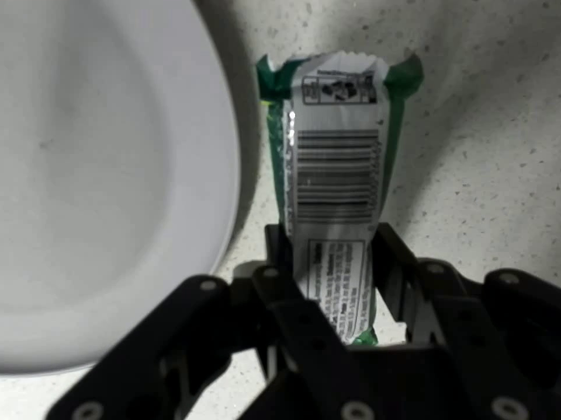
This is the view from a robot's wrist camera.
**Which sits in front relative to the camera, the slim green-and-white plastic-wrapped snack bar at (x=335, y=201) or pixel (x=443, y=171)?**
The slim green-and-white plastic-wrapped snack bar at (x=335, y=201)

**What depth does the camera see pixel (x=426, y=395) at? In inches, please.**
3.3 inches

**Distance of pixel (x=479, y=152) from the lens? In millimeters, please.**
206 millimeters

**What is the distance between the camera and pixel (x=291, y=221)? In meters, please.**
0.146 meters

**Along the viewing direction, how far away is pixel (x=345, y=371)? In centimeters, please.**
8.0 centimeters

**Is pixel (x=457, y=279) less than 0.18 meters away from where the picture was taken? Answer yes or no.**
Yes

